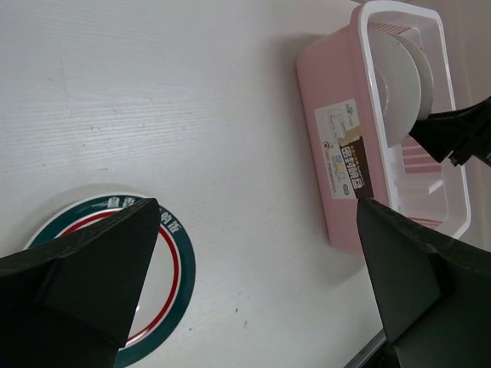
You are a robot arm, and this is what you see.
Would a small leftward step of the gripper, as seen by the wrist camera, shrink its side-to-side gap to the label at 343,147?
Answer: No.
Pushing the green-rimmed plate at 168,285 from its left side in the image, would it travel toward the edge or the middle of the photo?
Answer: The middle.
